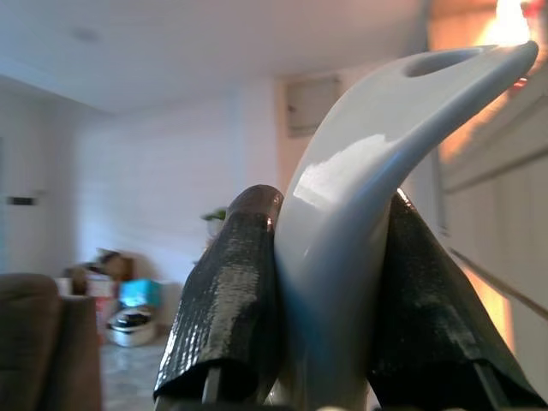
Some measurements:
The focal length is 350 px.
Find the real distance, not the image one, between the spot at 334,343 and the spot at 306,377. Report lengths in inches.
Roughly 0.3in
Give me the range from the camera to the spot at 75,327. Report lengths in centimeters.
Roughly 88.5cm
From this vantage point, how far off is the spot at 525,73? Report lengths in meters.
Roughly 0.062m
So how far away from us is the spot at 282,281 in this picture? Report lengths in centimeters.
Roughly 6.2cm
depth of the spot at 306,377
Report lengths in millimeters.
Roughly 62mm
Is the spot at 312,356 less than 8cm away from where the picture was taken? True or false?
True
